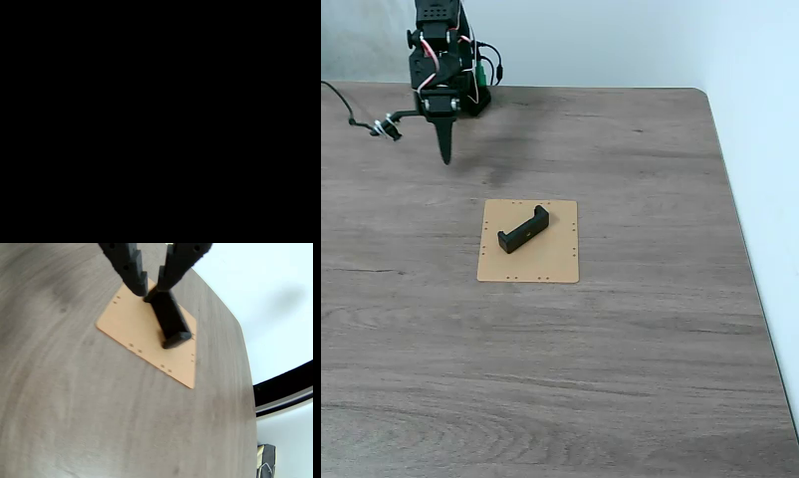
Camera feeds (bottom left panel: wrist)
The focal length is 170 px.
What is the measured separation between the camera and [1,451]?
0.419 ft

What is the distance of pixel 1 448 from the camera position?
128mm
